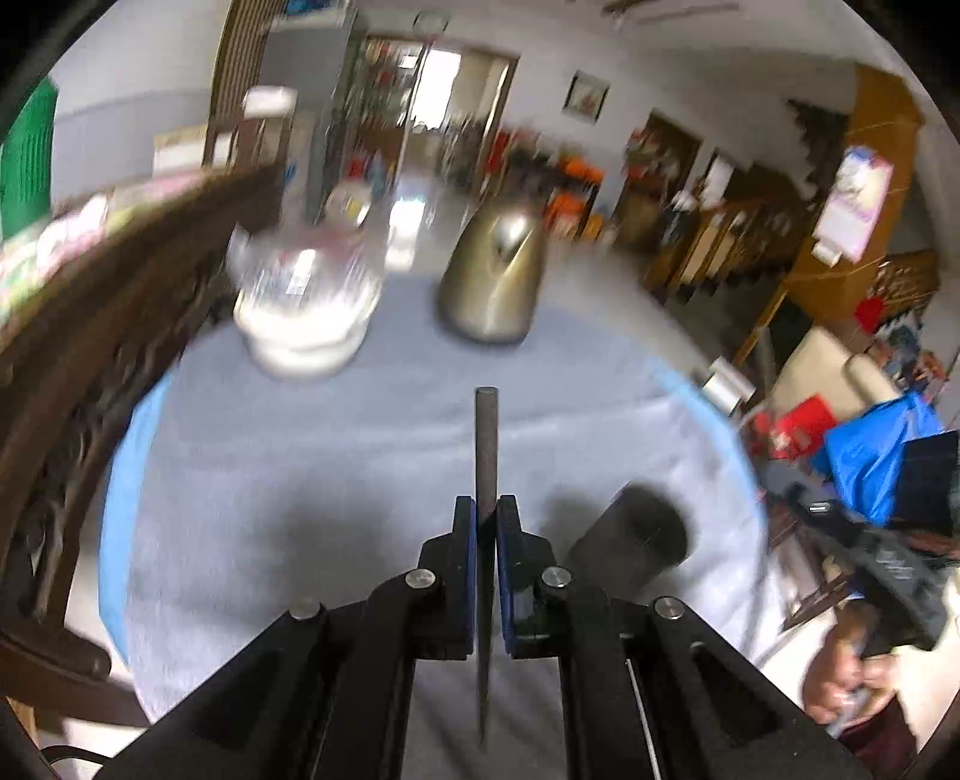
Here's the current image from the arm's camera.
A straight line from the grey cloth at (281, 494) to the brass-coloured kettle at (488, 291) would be 362 mm long.
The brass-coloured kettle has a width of 132 mm.
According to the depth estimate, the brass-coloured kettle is 489 mm from the camera.
